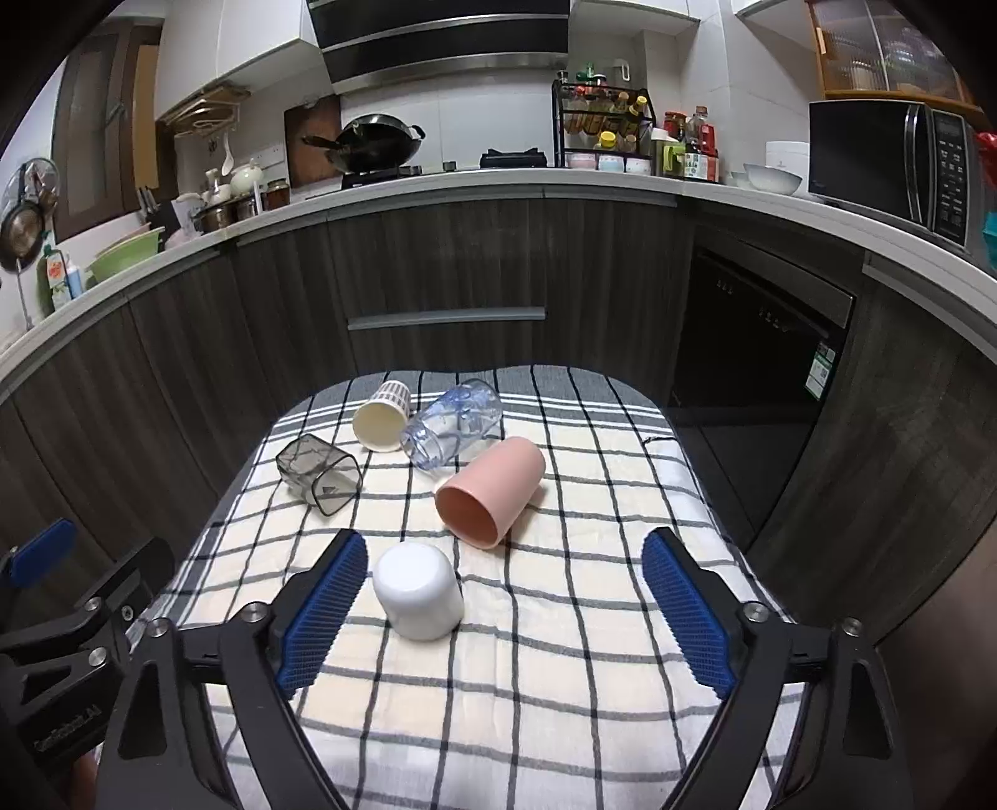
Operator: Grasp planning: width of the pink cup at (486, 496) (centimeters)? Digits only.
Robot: 6.5
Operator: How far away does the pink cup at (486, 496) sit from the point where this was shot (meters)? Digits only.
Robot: 0.322
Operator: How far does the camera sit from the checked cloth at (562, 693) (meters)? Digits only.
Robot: 0.235
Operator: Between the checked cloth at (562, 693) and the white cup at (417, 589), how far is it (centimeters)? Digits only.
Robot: 13.4
